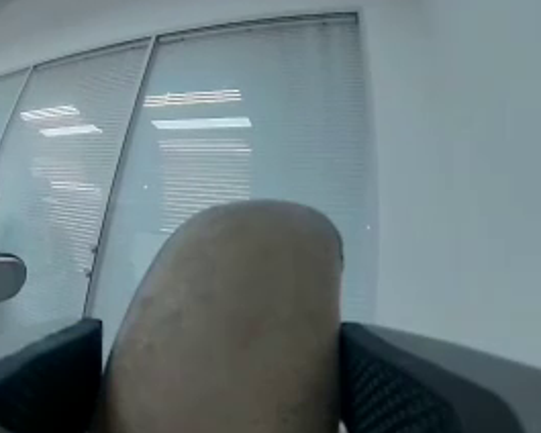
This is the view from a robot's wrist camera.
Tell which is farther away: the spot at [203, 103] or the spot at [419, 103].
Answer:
the spot at [203, 103]
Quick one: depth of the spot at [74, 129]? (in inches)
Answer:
54.9 in
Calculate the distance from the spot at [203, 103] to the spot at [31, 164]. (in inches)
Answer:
41.9 in
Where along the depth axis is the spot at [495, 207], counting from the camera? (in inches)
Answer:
27.3 in
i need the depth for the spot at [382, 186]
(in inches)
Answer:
41.3 in
